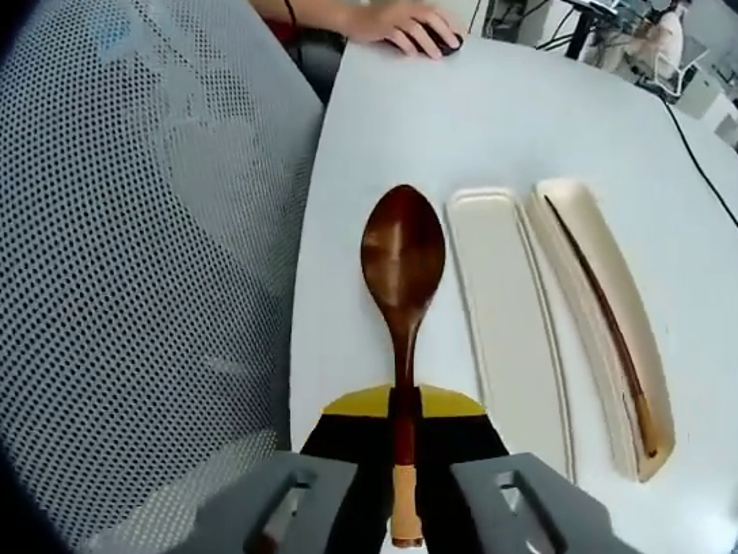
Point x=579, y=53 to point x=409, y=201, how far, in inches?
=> 29.5 in
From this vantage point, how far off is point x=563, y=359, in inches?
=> 5.7 in
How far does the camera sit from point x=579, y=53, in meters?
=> 0.395 m
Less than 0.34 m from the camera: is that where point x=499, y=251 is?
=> Yes
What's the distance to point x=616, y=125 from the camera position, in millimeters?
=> 219 mm
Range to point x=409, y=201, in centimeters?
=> 14.0 cm
